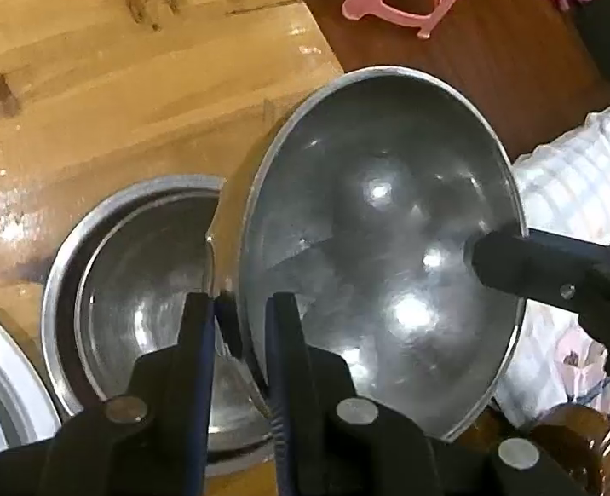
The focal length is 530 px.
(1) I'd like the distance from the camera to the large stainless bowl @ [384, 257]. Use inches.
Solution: The camera is separated from the large stainless bowl @ [384, 257] by 6.1 in.
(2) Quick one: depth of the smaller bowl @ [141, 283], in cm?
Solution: The range from the camera to the smaller bowl @ [141, 283] is 23.7 cm.
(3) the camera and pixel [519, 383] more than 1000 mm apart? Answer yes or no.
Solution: no
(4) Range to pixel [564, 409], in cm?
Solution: Relative to the camera, pixel [564, 409] sits at a depth of 51.4 cm.
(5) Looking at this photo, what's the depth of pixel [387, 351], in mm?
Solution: From the viewpoint of this photo, pixel [387, 351] is 152 mm away.
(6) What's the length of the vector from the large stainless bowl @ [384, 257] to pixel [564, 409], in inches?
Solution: As the crow flies, the large stainless bowl @ [384, 257] to pixel [564, 409] is 19.0 in.
